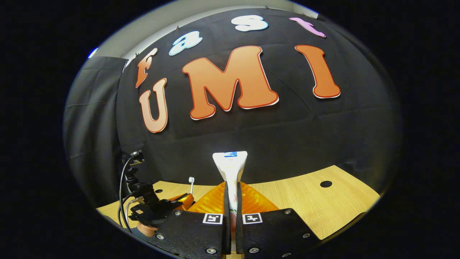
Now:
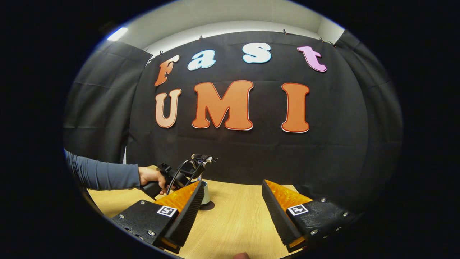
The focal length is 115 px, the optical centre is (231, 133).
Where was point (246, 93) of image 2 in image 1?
[256, 58]
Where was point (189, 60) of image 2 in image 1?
[169, 48]
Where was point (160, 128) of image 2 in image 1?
[152, 135]
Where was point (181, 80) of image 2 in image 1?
[164, 69]
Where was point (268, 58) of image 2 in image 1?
[266, 25]
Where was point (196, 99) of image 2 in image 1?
[189, 82]
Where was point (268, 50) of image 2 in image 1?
[262, 19]
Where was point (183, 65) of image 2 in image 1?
[163, 54]
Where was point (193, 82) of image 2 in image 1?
[180, 65]
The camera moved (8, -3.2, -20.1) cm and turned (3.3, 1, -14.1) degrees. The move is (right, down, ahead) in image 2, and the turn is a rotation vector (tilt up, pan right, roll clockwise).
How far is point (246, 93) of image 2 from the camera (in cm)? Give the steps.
In image 1: (256, 58)
Lens distortion: too large to triangulate
Depth by eye ≈ 56.9 cm
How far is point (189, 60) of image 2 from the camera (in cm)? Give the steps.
In image 1: (169, 48)
Lens distortion: too large to triangulate
Depth by eye ≈ 67.4 cm
